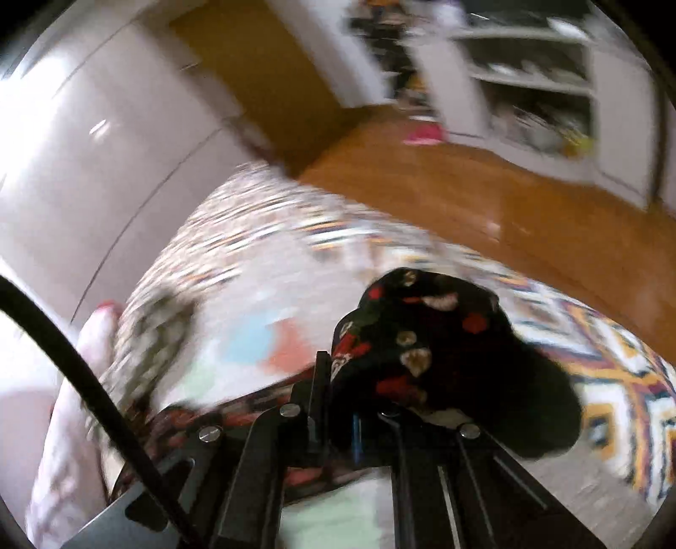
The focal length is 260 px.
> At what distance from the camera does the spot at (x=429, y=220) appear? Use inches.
I'd estimate 42.8 inches.
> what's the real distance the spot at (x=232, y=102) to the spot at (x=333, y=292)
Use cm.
Close to 243.0 centimetres.
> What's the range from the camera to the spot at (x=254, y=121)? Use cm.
Close to 198.0 centimetres.
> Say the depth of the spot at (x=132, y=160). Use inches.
That's 46.8 inches.
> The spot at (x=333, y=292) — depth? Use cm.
It's about 31.7 centimetres away.
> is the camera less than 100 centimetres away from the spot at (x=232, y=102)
Nope
